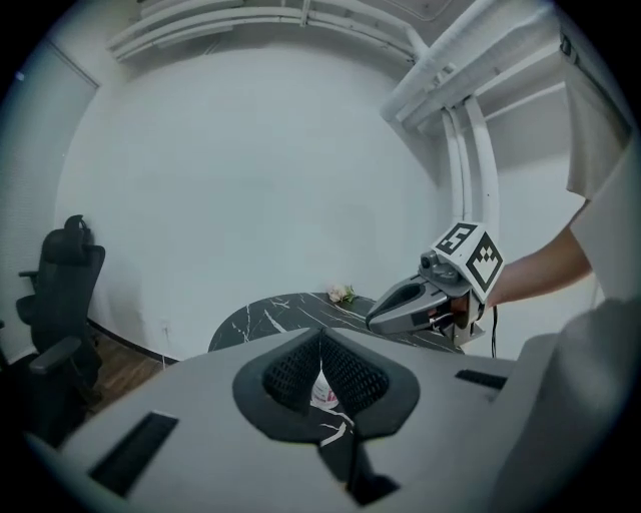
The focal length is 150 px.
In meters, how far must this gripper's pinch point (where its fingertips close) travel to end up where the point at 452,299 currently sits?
0.145

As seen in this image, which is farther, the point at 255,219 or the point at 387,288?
the point at 387,288

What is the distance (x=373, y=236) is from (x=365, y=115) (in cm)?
91.3

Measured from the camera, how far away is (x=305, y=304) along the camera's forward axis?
73.8 cm

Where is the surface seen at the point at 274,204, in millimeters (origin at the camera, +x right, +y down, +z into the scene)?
(-249, -271, 787)

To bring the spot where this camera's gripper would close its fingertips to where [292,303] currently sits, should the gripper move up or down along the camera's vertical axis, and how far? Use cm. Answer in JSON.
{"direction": "down", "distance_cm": 19.0}

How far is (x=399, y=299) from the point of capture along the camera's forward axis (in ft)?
0.750

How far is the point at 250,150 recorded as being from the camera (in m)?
0.728

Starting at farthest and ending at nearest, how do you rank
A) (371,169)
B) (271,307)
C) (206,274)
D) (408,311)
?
(371,169), (206,274), (271,307), (408,311)

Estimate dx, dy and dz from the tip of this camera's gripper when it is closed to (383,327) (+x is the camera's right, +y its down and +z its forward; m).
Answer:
(0.069, 0.036, 0.058)

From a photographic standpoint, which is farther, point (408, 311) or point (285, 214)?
point (285, 214)

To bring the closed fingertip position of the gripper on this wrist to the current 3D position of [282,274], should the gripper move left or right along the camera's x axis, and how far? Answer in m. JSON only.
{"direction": "left", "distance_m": 0.219}

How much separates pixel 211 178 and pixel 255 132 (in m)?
0.377

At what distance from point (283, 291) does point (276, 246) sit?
0.253 meters

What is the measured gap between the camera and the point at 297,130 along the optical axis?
30.41 inches

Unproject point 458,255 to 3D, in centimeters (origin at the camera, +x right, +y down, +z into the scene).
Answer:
(16.8, 0.2, 14.8)

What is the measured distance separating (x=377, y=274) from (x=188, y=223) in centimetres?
119.6

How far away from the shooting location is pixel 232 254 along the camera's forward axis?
76.3 cm

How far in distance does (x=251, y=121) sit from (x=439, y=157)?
1.526 metres

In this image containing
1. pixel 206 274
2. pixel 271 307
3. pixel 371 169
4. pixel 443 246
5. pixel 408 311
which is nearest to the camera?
pixel 408 311

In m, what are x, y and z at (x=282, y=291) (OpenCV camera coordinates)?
(-0.214, 0.209, 0.836)

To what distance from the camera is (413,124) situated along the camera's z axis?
0.893 m

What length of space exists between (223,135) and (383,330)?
116.1 cm

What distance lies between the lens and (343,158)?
33.44 inches

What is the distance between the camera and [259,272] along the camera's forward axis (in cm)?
80.0

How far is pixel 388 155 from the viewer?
922 millimetres

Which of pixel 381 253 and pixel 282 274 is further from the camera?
pixel 381 253
